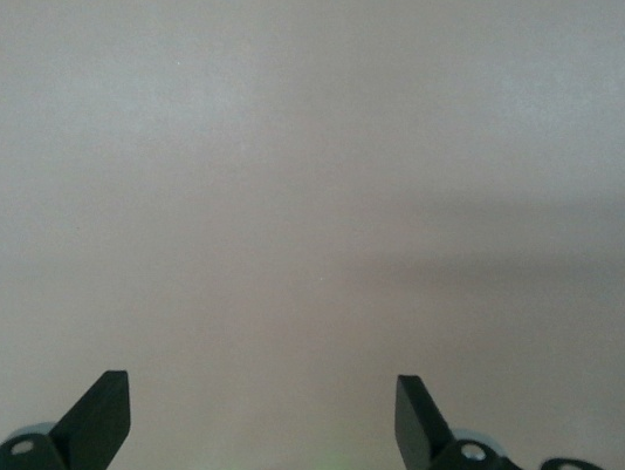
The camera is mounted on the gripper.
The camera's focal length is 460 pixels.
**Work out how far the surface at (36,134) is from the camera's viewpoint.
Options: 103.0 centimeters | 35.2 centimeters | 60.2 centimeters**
60.2 centimeters

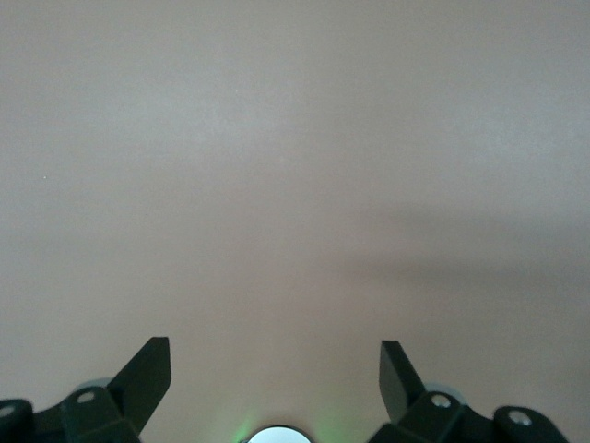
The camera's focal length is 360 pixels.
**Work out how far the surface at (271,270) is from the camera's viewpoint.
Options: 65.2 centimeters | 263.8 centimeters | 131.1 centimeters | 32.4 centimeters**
65.2 centimeters

